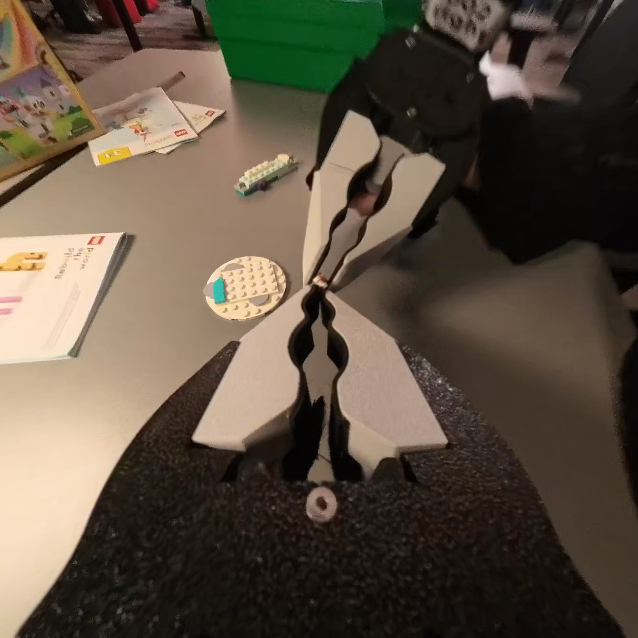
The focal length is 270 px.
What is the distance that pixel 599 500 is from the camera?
139mm

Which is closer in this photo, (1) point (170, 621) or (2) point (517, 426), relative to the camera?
(1) point (170, 621)

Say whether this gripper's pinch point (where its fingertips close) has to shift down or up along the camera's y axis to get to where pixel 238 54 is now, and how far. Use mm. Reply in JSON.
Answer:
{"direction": "up", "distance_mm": 418}

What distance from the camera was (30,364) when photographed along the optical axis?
0.182 metres

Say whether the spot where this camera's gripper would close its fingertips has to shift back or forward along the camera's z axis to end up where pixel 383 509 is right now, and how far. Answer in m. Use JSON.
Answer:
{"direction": "back", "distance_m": 0.103}

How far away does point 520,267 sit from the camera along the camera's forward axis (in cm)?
22.7

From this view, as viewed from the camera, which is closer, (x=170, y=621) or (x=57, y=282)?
(x=170, y=621)

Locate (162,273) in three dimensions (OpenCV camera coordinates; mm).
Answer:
(-132, -38, 227)

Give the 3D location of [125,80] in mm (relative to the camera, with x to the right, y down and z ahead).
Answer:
(-346, -426, 478)

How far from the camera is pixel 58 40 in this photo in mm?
3417

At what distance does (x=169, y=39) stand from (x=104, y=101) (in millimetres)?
4596

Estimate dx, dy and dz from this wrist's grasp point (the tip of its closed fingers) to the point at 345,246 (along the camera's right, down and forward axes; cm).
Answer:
(2.4, -5.1, 9.1)

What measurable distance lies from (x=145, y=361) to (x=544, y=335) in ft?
0.923

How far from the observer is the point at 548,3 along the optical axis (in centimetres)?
331.7

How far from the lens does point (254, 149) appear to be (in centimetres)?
34.0

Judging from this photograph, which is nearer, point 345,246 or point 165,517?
point 165,517

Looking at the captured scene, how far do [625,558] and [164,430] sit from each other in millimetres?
211

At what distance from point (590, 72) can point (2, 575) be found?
3.978 feet

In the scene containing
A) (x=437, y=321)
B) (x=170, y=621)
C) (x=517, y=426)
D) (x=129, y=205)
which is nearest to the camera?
(x=170, y=621)

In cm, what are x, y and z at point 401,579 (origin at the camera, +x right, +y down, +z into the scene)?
(1.3, 4.0, 4.1)

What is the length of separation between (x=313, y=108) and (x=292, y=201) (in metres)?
0.232

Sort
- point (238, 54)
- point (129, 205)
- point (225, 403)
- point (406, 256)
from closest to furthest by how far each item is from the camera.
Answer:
point (225, 403) → point (406, 256) → point (129, 205) → point (238, 54)

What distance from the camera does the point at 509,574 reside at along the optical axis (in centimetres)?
4.2

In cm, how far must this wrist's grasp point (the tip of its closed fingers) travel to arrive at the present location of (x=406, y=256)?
12.1

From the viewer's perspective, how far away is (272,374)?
0.083 meters

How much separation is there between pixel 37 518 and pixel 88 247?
19.9 centimetres

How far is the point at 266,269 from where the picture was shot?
0.220 meters
